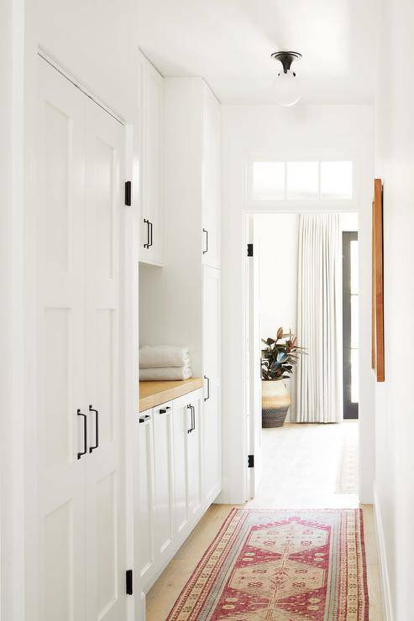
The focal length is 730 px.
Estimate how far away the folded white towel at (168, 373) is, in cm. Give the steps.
Opposite edges: (139, 375), (191, 373)
True span ≈ 29.8 cm
Apparent span = sqrt((191 - 139)^2 + (375 - 373)^2) = 52 px
Distance = focal length * true span / apparent span = 730 * 29.8 / 52 = 418.3 cm
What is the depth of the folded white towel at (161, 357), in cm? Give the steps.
Opposite edges: (139, 357), (189, 356)
True span ≈ 28.4 cm
Apparent span = sqrt((189 - 139)^2 + (357 - 356)^2) = 50 px
Distance = focal length * true span / apparent span = 730 * 28.4 / 50 = 414.6 cm
